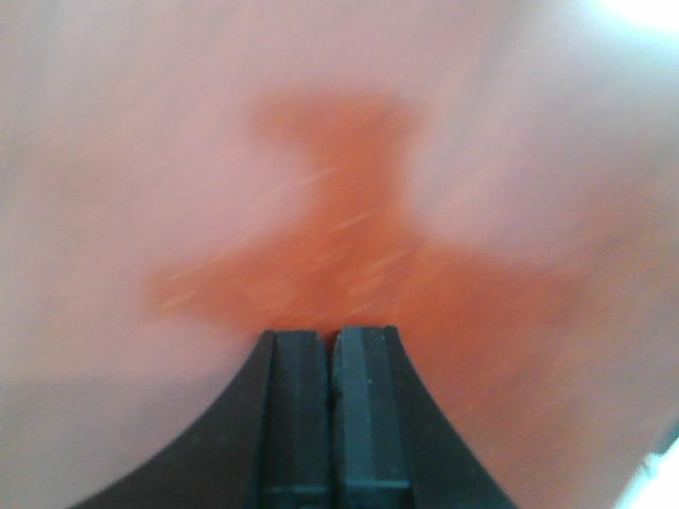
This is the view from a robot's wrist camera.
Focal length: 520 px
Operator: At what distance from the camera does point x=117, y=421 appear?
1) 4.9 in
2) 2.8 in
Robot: 1) 4.9 in
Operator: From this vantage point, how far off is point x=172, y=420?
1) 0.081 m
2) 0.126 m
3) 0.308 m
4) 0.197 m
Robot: 2) 0.126 m
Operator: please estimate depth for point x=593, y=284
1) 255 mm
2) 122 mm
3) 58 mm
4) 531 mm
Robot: 2) 122 mm
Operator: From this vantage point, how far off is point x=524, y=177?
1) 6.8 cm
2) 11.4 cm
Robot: 2) 11.4 cm
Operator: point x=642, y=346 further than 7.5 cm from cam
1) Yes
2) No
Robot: 1) Yes
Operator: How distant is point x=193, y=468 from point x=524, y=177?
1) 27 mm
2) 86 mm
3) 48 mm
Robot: 2) 86 mm
